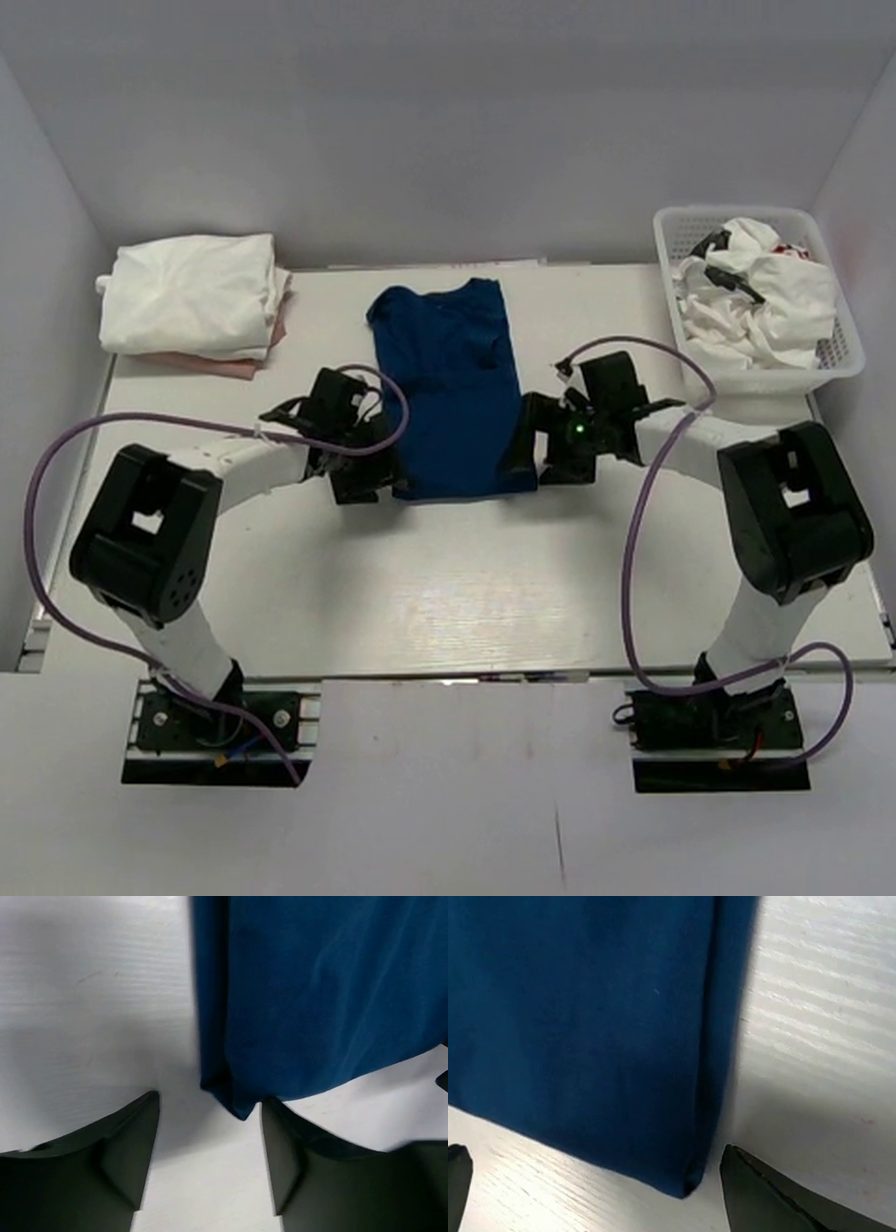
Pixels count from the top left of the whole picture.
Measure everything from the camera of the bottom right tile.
1. Range to the worktop at (857, 1013)? Use inches.
4.6 inches.
2. Tell me the distance from the camera to pixel (859, 1093). Use inches.
4.8 inches.
3. Taking depth into account, what's the distance between the worktop at (857, 1013) and the navy tee at (533, 977)? Use inches.
4.0 inches.
4. Along the viewing direction, how far away is the navy tee at (533, 977)? Use inches.
6.3 inches.
